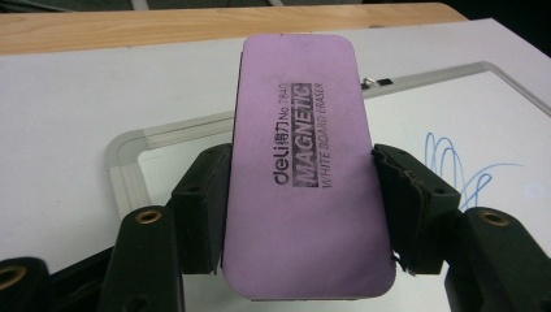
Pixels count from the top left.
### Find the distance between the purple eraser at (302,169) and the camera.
Approximately 8.7 cm

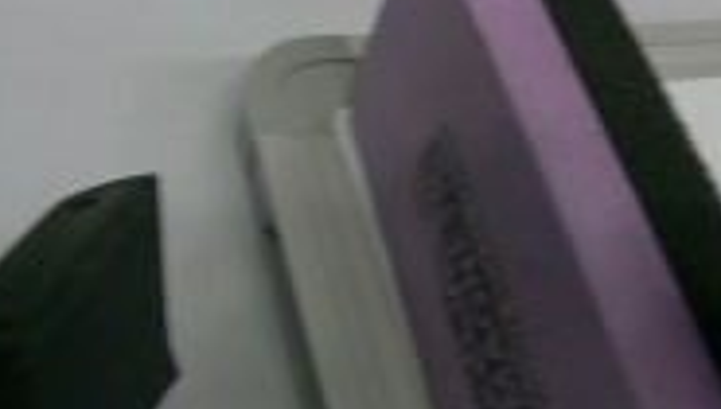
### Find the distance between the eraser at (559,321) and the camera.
Approximately 10.8 cm

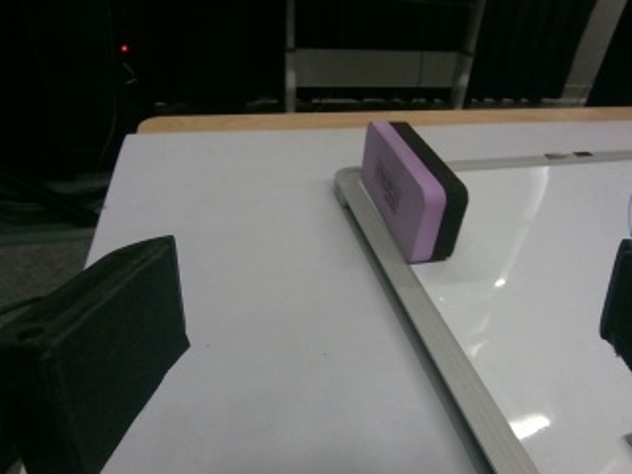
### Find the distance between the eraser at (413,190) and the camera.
Approximately 24.4 cm

